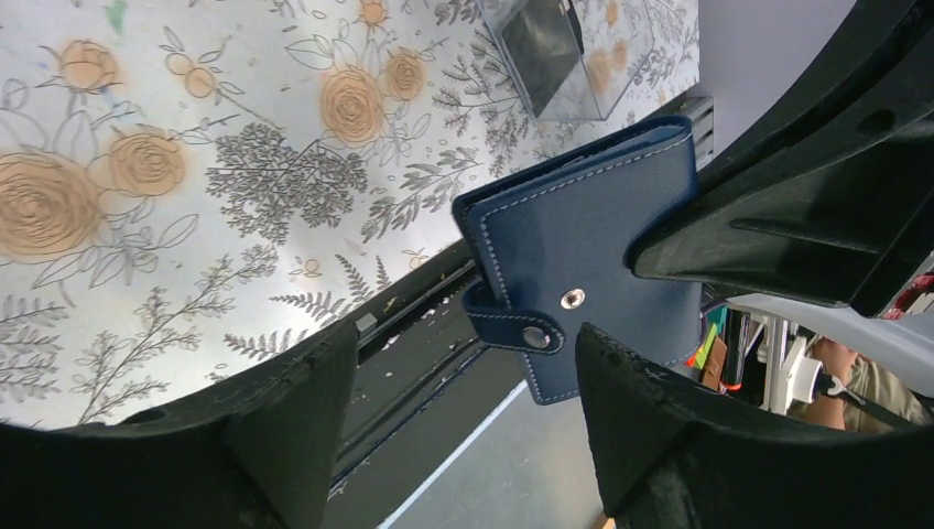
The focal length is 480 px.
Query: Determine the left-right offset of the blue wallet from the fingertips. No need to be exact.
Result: My estimate is 3 cm to the right.
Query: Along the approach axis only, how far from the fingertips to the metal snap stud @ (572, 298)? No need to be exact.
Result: 2 cm forward.
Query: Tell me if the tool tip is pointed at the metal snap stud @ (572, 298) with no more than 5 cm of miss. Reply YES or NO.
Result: YES
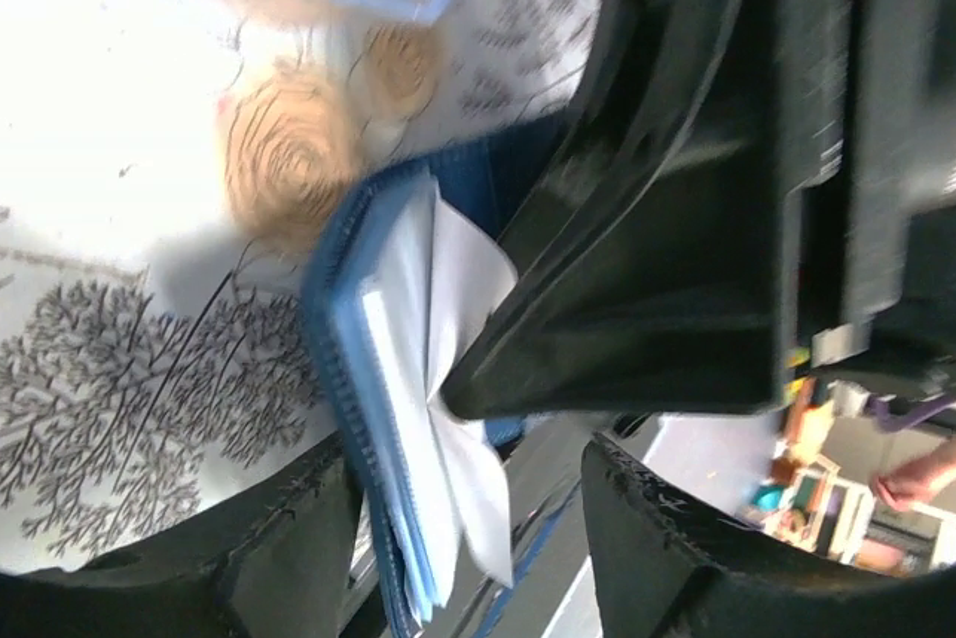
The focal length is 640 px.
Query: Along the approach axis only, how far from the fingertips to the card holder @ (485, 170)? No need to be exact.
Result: 8 cm forward.
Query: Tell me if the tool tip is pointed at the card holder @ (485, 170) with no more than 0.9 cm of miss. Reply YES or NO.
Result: NO
